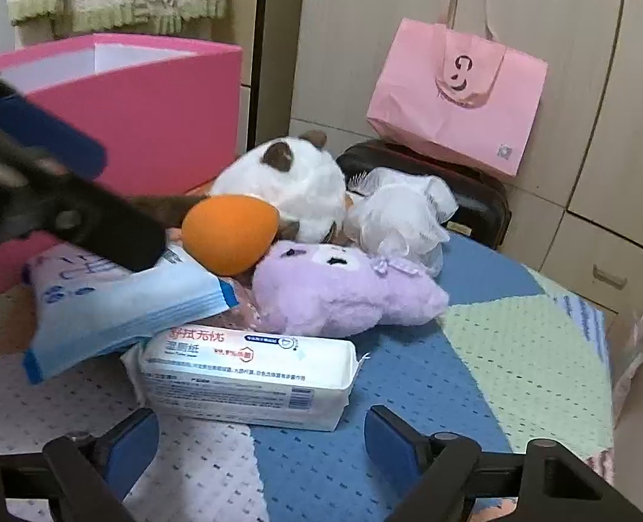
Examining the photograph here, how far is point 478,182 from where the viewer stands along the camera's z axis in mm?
853

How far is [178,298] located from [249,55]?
120.5 cm

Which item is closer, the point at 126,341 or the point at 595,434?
the point at 126,341

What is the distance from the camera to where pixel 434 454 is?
0.10 meters

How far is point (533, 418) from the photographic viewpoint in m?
0.21

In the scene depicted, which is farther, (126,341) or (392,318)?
(392,318)

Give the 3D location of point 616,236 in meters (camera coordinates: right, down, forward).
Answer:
(0.706, -0.080, 0.904)

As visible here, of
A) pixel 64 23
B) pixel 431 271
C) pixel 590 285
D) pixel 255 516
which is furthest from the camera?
pixel 590 285

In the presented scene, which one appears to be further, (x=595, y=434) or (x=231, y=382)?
(x=595, y=434)

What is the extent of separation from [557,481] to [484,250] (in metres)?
0.29

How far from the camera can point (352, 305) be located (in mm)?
192

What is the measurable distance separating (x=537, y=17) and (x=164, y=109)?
33.70 inches

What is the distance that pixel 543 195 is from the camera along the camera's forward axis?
947 millimetres

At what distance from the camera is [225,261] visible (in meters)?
0.21

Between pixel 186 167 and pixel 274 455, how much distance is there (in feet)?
0.79

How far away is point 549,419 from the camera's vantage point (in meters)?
0.21

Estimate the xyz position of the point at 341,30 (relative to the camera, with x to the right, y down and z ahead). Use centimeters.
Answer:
(6.3, -54.1, 95.4)

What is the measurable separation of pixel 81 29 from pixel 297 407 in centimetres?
102.5

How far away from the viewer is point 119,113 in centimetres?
25.0

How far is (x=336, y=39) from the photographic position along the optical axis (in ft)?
3.18

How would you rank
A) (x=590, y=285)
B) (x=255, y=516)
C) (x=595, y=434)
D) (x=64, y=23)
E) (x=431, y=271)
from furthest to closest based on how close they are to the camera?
1. (x=590, y=285)
2. (x=64, y=23)
3. (x=431, y=271)
4. (x=595, y=434)
5. (x=255, y=516)

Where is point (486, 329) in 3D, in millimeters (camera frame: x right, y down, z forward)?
(102, 40, 262)

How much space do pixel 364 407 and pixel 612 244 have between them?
3.280 feet
